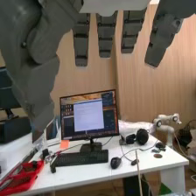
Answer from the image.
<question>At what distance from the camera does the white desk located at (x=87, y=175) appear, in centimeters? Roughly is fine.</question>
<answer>76 cm</answer>
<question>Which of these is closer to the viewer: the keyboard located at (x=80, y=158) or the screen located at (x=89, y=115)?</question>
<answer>The keyboard</answer>
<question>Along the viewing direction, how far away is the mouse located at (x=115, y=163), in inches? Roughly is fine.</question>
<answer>31 in</answer>
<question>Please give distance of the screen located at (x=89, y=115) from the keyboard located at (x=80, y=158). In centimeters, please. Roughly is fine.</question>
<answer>29 cm</answer>
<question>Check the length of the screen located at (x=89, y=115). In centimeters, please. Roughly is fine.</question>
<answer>52 cm</answer>
